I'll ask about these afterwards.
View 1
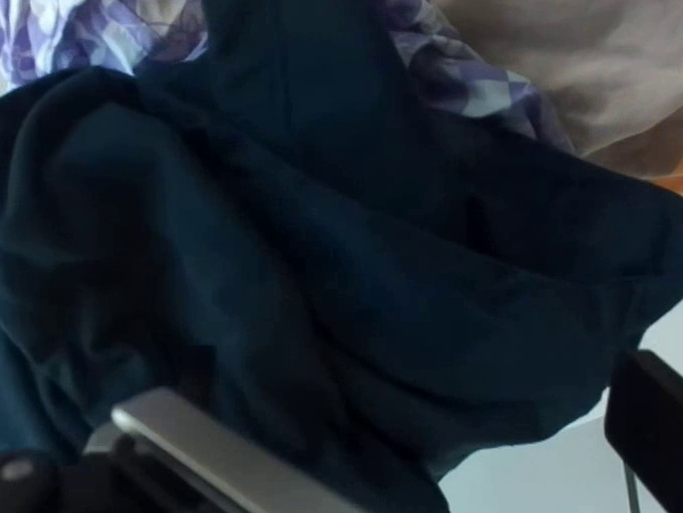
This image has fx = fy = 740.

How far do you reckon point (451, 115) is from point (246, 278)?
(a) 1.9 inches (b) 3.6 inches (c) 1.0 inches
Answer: (b) 3.6 inches
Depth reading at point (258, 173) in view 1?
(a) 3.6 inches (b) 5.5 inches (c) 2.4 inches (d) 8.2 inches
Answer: (d) 8.2 inches
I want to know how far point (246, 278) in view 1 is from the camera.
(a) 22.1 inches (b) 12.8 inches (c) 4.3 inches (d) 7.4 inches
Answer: (d) 7.4 inches
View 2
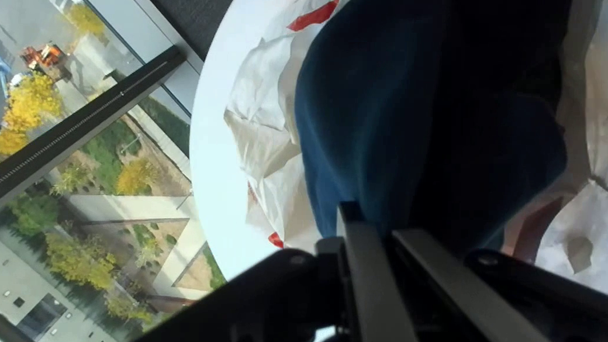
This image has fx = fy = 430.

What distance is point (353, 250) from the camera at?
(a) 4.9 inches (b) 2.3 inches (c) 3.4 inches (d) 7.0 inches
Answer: (a) 4.9 inches
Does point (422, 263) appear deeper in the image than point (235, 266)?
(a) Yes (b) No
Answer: (b) No
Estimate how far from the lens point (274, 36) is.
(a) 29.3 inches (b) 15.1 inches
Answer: (b) 15.1 inches
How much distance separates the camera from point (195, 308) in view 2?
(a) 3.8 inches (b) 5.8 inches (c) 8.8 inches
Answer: (a) 3.8 inches
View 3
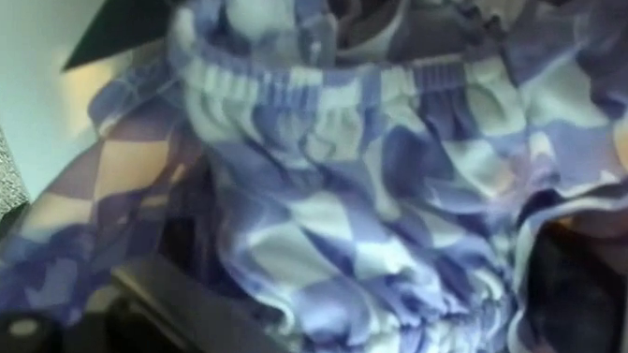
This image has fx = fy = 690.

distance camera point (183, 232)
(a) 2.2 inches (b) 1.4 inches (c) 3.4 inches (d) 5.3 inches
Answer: (d) 5.3 inches
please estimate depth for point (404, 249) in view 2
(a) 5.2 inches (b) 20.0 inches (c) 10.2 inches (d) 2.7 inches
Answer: (a) 5.2 inches
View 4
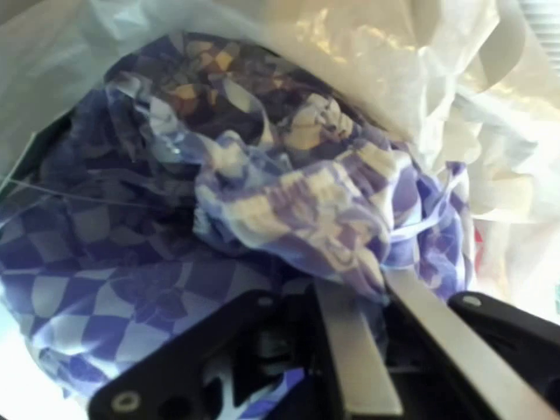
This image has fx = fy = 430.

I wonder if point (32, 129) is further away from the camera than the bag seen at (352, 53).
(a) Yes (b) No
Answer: (a) Yes
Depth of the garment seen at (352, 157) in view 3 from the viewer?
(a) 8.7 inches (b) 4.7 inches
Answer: (b) 4.7 inches
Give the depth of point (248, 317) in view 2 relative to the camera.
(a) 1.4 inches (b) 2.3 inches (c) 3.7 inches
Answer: (c) 3.7 inches
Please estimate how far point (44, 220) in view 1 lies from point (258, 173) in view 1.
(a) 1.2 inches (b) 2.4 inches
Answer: (b) 2.4 inches
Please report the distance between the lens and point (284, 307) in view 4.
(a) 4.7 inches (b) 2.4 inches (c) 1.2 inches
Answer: (a) 4.7 inches
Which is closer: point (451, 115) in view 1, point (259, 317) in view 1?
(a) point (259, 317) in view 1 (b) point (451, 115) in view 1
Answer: (a) point (259, 317) in view 1
